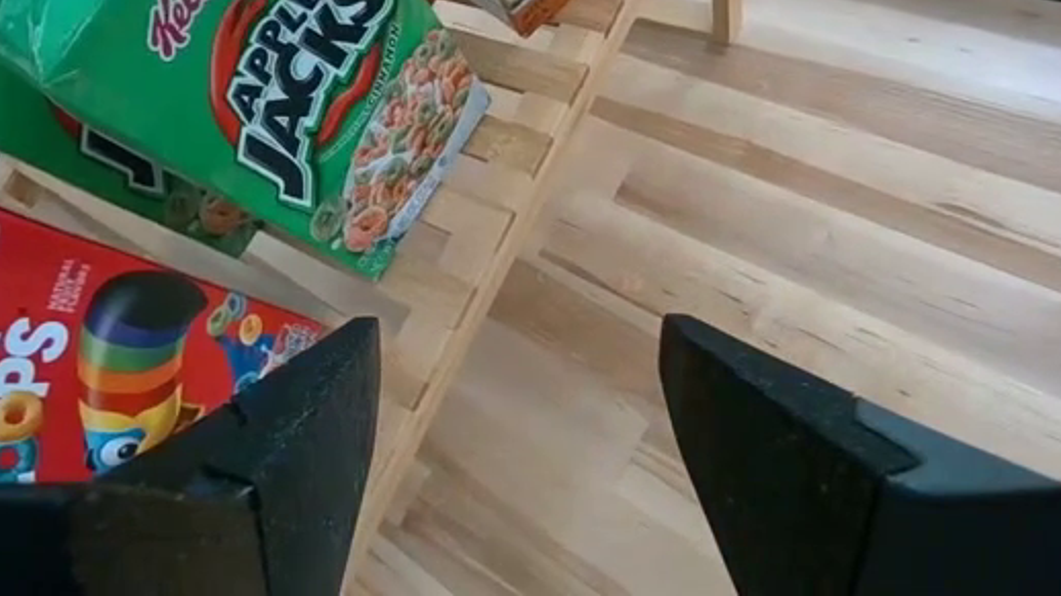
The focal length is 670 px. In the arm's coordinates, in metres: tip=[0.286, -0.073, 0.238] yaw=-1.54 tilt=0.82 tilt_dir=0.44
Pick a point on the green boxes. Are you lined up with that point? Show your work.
Green boxes: at (271, 64)
Where the gripper would land if it went straight down: (689, 441)
Error right in the image ≈ -0.057 m
Error up in the image ≈ 0.067 m
Image right, in the arm's axes = (cos(yaw), sin(yaw)) = (cos(-1.54), sin(-1.54)) = (0.031, -1.000)
Image up, in the arm's axes = (-sin(yaw), cos(yaw)) = (1.000, 0.031)
Move = error right × image right + error up × image up = -0.057 × (0.031, -1.000) + 0.067 × (1.000, 0.031) = (0.065, 0.059) m
New position = tip + move = (0.286, -0.073) + (0.065, 0.059) = (0.351, -0.014) m
Length of the move = √(0.065² + 0.059²) = 0.088 m
Lined up (within 0.02 m)? 0.088 ≥ 0.02, so no
